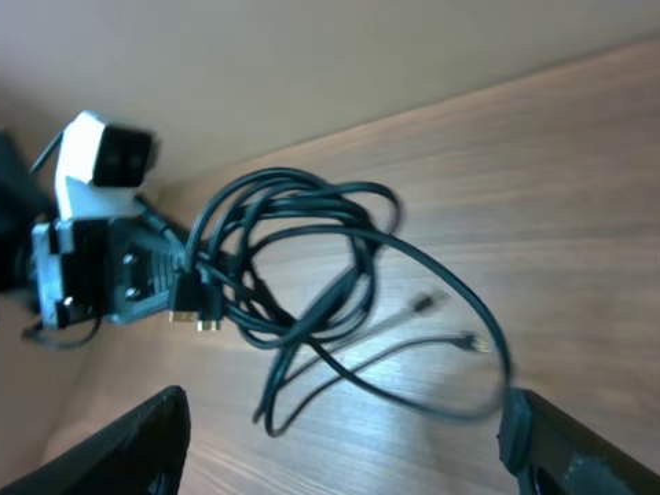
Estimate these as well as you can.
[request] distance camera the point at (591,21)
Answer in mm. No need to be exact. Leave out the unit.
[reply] 460
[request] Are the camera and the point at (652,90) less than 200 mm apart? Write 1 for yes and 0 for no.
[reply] 0
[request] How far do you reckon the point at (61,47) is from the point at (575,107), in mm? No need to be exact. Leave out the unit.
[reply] 786
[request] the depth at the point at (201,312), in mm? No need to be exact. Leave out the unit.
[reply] 262
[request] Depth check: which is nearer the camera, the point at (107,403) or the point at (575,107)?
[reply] point at (575,107)
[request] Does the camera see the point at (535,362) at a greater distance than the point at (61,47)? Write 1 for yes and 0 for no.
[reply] 0
